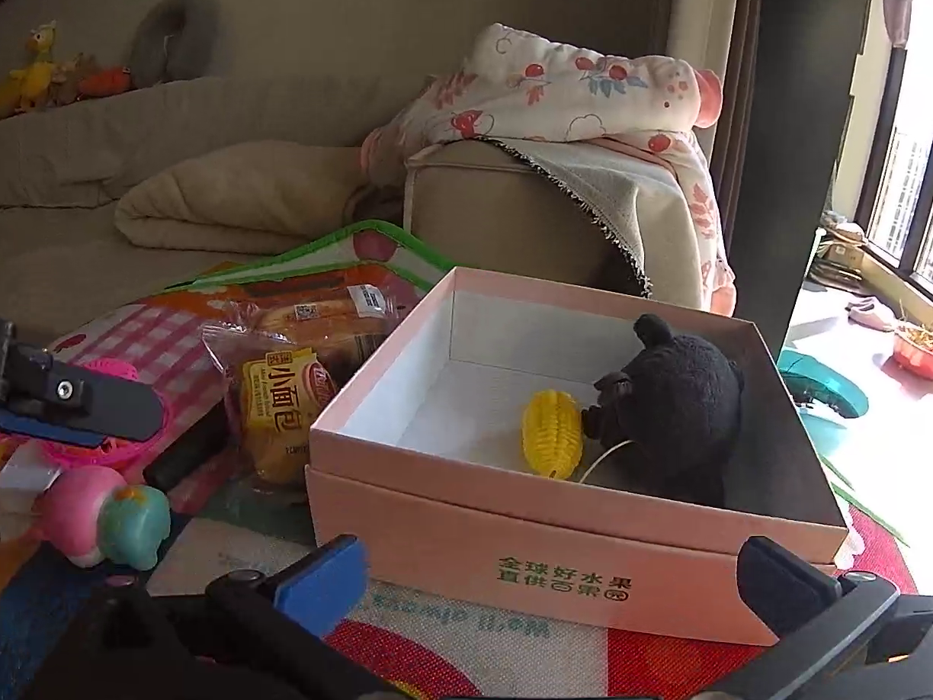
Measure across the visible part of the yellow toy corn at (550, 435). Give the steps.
Real span ~ 3.1 cm
Opposite edges: (521, 435), (583, 435)
Span in the image = 583 - 521 = 62 px
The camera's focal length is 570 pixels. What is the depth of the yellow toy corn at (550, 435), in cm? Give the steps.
Depth = focal length * real span / span in the image = 570 * 3.1 / 62 = 28.5 cm
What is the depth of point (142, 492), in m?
0.196
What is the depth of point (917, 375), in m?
1.958
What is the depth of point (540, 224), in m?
0.467
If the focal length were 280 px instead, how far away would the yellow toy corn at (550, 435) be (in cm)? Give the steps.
Depth = focal length * real span / span in the image = 280 * 3.1 / 62 = 14.0 cm
